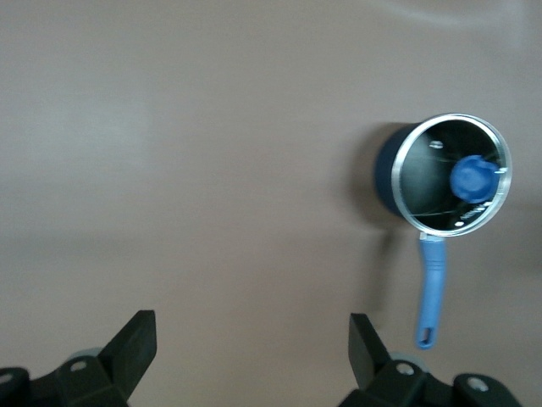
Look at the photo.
* **the handle at (433,291) distance from lens:** 47.7 centimeters
* **depth at the spot at (436,208):** 52.6 centimeters
* **the lid at (433,191)-the knob at (473,178) closer to camera:** the knob
* **lens-to-spot at (461,98) distance:** 53.3 centimeters
* **the spot at (352,89) camera depth:** 51.3 centimeters
